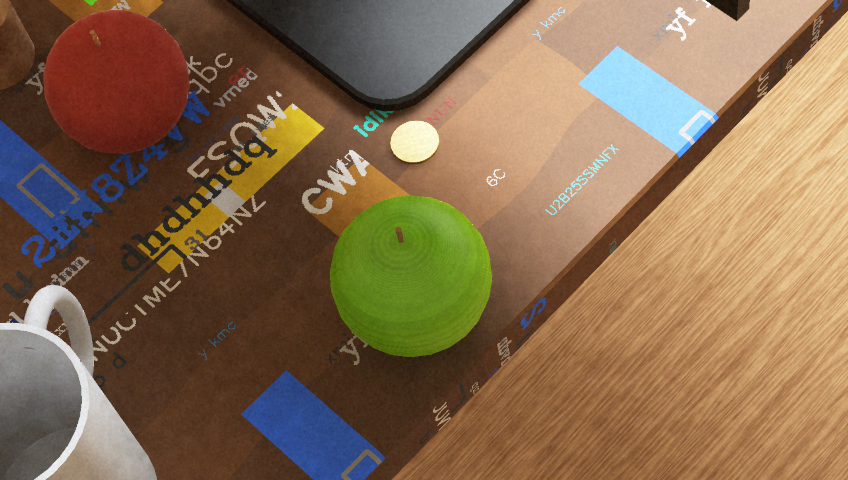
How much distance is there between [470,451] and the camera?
177.6 centimetres

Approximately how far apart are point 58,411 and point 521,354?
1.068m

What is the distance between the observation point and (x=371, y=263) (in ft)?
2.485

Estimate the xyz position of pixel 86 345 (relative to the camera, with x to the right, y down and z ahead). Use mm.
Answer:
(-154, 48, 786)

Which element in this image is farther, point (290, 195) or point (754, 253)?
point (754, 253)

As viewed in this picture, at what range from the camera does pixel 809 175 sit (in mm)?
1881

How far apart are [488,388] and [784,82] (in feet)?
1.615

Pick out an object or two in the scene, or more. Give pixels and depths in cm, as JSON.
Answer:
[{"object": "mug", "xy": [56, 402], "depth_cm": 77.9}]

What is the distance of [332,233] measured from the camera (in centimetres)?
84.2

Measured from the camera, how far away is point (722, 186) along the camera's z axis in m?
1.887

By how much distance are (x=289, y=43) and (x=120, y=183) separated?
4.43 inches

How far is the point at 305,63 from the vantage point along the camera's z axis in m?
0.892

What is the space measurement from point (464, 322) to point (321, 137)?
5.96 inches

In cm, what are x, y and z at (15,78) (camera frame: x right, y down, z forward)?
(-21.4, -8.5, 90.5)

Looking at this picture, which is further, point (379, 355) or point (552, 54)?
point (552, 54)

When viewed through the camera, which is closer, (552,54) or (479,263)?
(479,263)

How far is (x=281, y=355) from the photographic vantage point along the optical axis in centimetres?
81.4

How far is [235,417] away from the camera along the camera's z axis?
0.802 m
